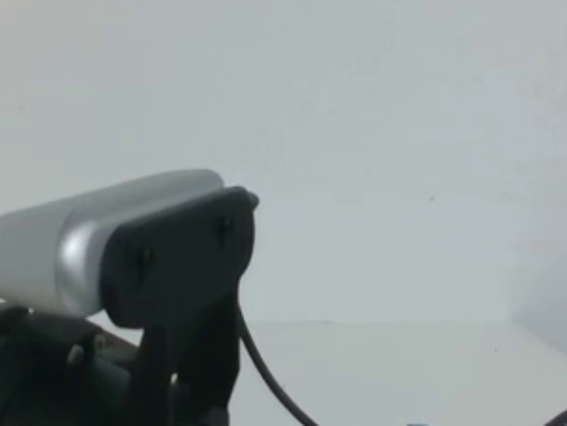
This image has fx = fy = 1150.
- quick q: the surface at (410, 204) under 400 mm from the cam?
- no
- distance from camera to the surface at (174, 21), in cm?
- roughly 55.3 cm
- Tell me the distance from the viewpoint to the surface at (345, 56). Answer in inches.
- roughly 24.2 in
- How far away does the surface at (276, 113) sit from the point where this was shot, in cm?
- roughly 60.6 cm
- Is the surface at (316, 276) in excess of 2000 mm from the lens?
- no
